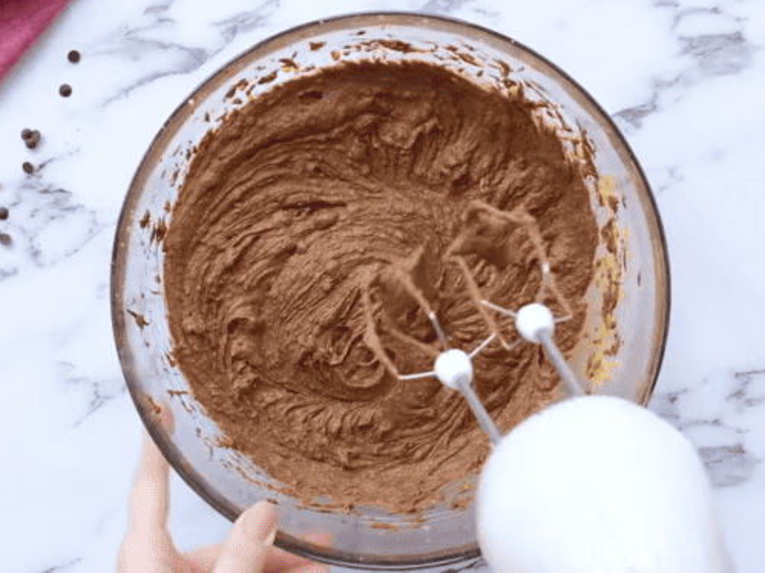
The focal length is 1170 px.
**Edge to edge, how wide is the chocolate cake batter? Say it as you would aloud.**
nineteen centimetres

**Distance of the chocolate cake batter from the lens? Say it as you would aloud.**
fifty centimetres

